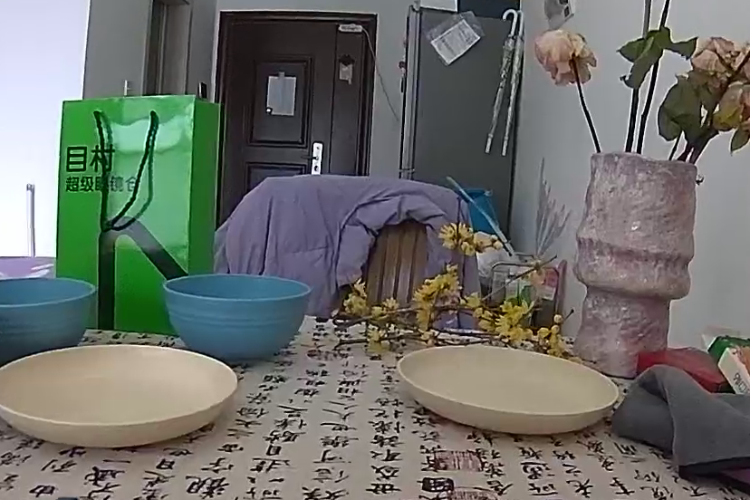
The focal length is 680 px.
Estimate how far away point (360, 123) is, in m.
4.854
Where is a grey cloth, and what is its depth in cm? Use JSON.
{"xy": [711, 434], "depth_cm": 42.0}
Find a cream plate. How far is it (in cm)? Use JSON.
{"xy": [97, 397], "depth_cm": 54.4}
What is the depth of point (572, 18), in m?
2.055
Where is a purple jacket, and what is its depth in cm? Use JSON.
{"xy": [309, 229], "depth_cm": 139.3}
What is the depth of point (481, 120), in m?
3.080
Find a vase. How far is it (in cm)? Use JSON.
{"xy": [636, 234], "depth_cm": 64.0}
